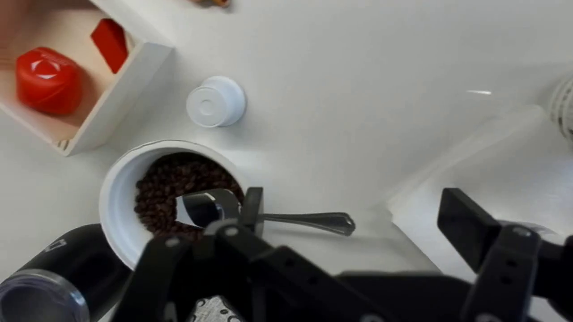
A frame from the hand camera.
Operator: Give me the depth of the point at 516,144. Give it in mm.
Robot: 329mm.
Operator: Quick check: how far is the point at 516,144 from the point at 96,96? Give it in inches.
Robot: 16.8in.
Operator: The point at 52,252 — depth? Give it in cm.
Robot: 31.5cm.
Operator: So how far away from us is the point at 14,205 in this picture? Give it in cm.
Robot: 38.1cm.
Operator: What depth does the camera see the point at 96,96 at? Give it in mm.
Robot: 336mm.
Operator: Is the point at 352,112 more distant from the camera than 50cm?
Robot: Nope.
